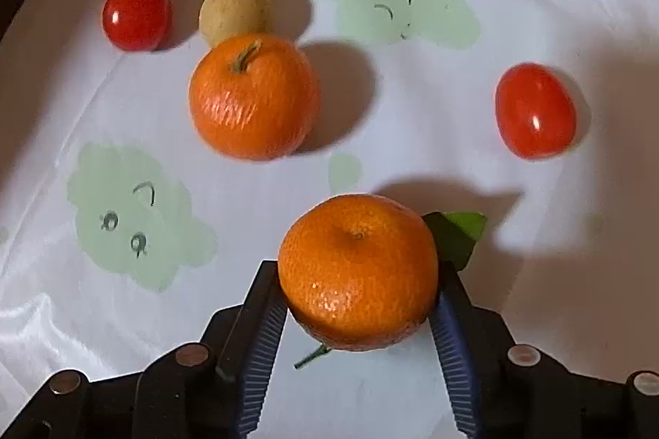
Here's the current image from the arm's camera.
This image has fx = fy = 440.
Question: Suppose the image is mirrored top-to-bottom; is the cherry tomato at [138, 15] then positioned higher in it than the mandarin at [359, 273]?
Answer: no

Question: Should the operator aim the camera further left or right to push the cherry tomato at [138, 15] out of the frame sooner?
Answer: right

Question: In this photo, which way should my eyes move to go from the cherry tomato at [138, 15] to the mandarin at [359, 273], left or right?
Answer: right

